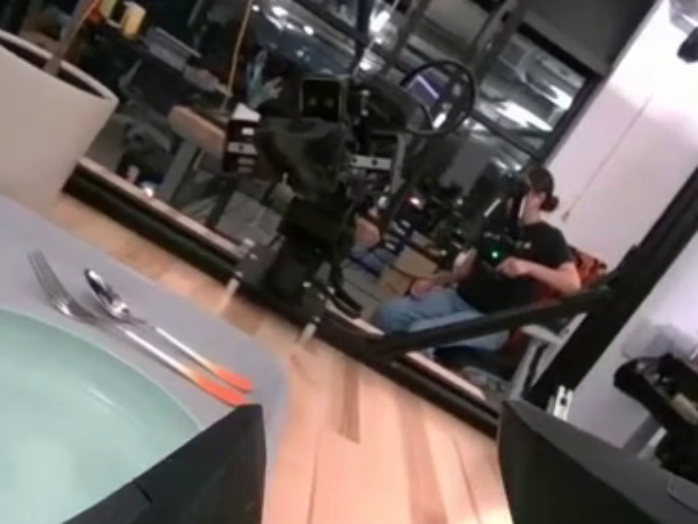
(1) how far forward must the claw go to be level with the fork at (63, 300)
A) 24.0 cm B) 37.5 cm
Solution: B
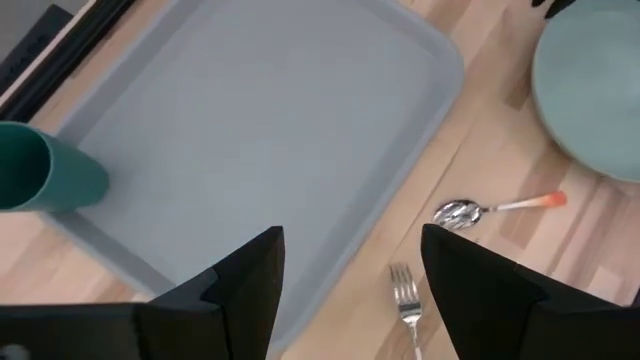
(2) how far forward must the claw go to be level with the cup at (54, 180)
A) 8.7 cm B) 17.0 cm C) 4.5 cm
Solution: B
